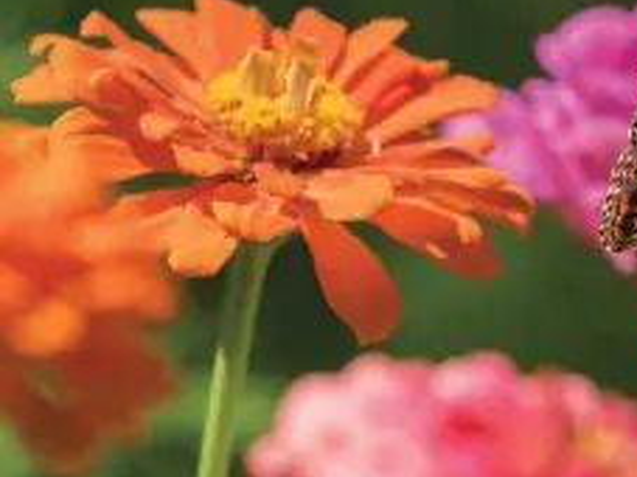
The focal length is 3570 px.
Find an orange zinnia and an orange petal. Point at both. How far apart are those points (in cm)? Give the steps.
Orange zinnia: at (282, 144), depth ≈ 55.7 cm
Orange petal: at (352, 279), depth ≈ 54.2 cm
Difference across the image ≈ 2.5 cm
Depth difference = 55.7 − 54.2 = 1.5 cm
Total distance = √(difference across the image² + depth difference²) = √(2.5² + 1.5²) = 2.9 cm
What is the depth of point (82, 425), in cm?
49.4
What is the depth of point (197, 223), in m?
0.525
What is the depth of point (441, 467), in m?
0.663
